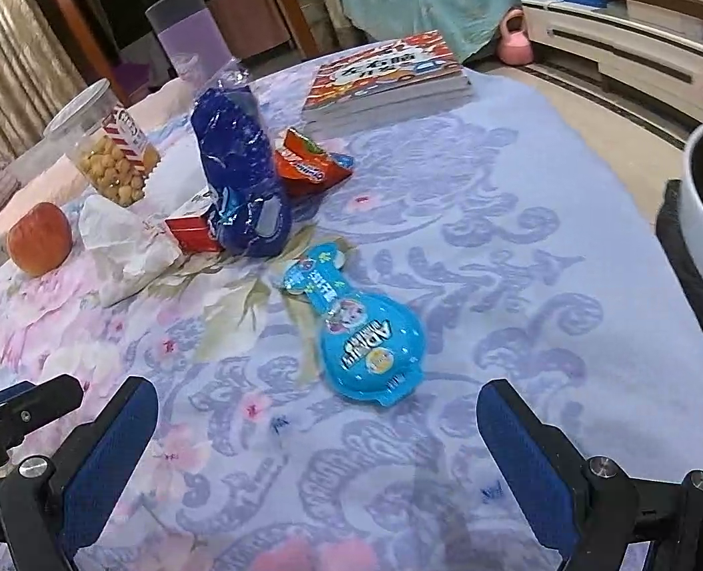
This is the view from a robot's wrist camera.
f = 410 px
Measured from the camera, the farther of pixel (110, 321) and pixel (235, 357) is pixel (110, 321).
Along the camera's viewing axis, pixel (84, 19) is 1789 millimetres out.
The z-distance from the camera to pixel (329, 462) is 148 millimetres.
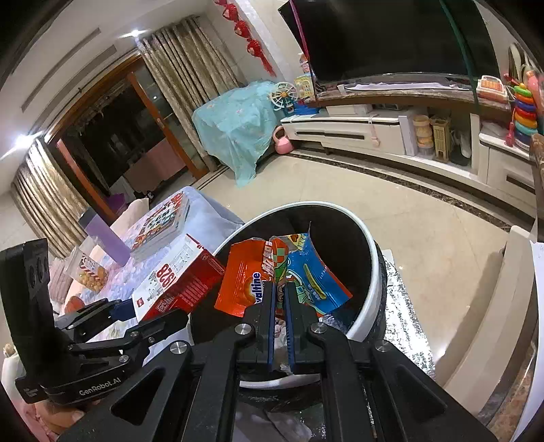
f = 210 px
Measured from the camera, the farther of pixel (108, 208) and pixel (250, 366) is pixel (108, 208).
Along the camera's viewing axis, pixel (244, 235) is 253 millimetres out.
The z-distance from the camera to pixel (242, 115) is 1638 millimetres.
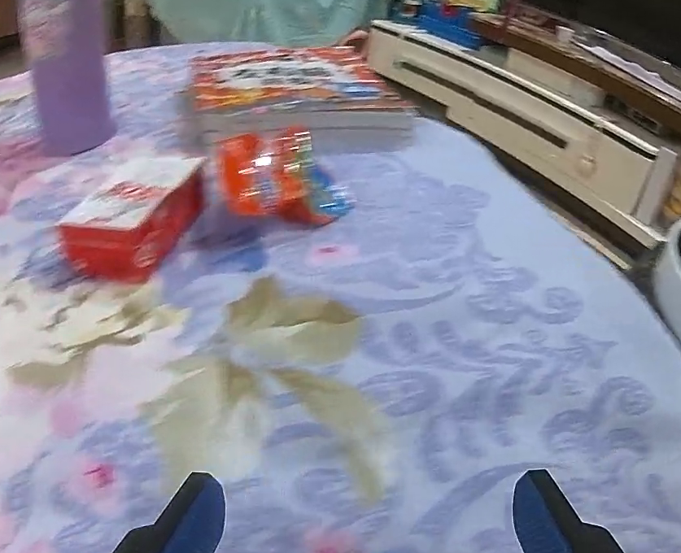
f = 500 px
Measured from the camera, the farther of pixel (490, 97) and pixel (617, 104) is pixel (490, 97).
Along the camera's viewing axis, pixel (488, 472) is 162 millimetres out.
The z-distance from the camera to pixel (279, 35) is 1584 millimetres.
